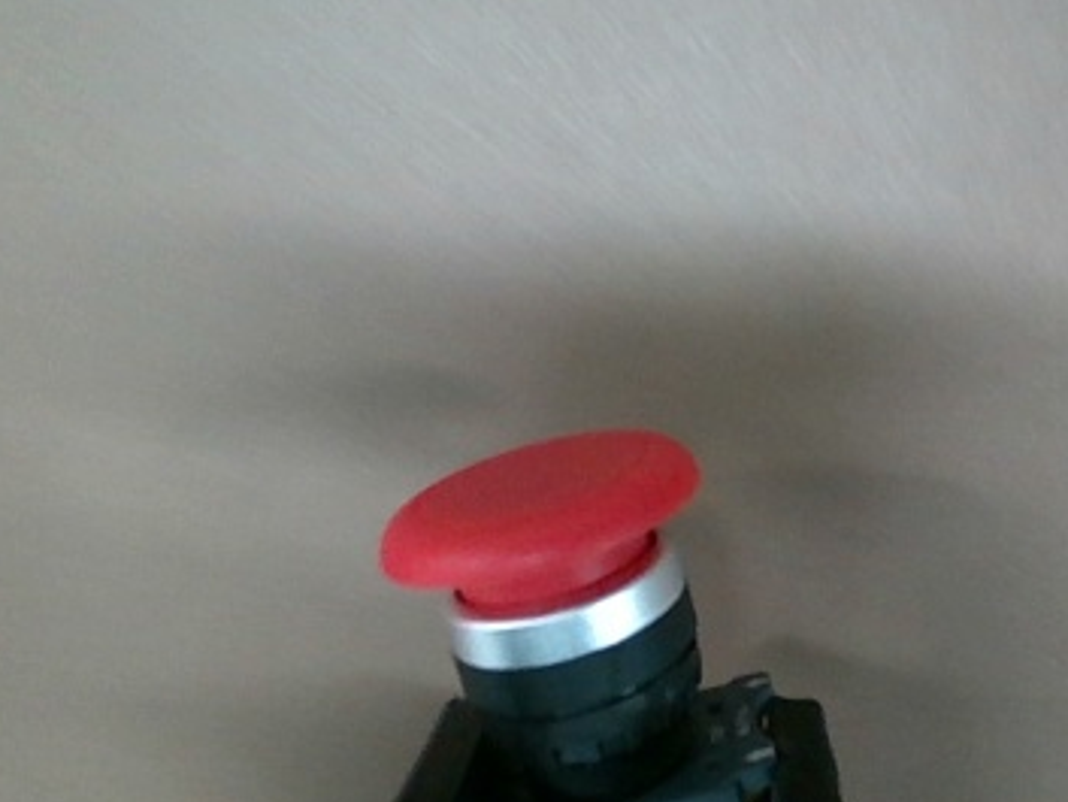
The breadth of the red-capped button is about 3.7 cm.
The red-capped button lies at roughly 12.9 cm from the camera.
